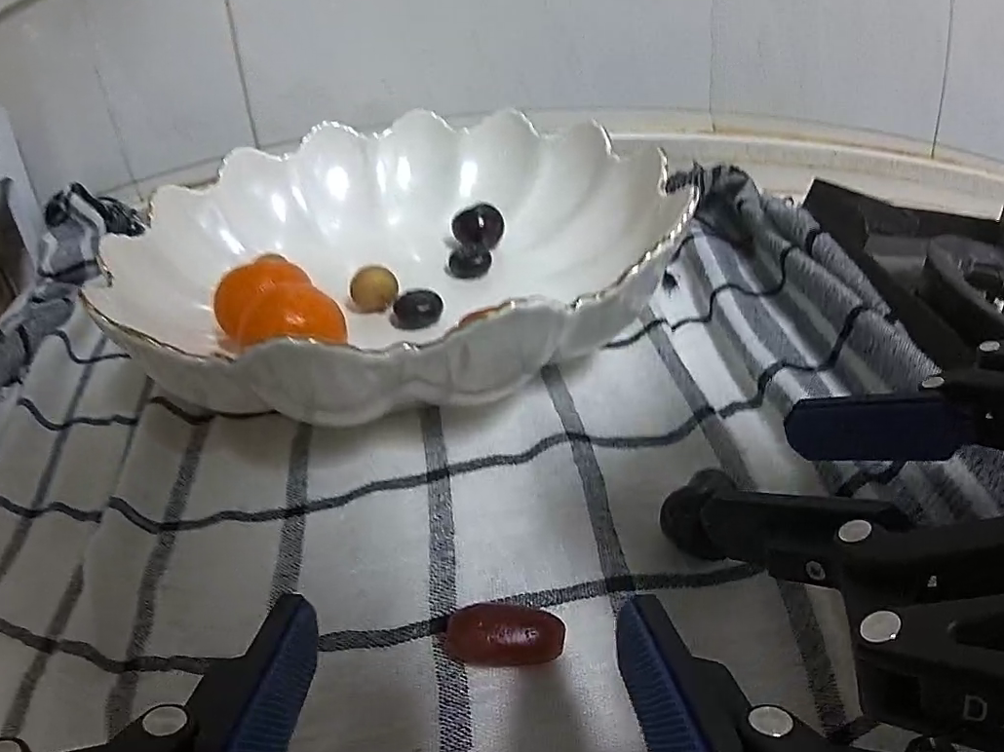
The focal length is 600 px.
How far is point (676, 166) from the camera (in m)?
0.39
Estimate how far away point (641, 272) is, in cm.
17.9
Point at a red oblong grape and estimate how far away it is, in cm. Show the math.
Location: (502, 634)
Edge pixels: (443, 635), (565, 635)
Apparent size = 565 - 443 = 122 px
Physical size: about 3.3 cm
Depth = focal length * physical size / apparent size = 600 * 3.3 / 122 = 16.2 cm
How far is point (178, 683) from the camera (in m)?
0.16
